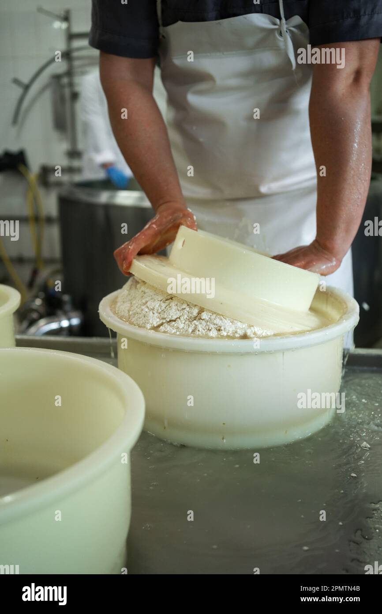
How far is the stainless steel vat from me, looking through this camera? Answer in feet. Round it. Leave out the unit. 10
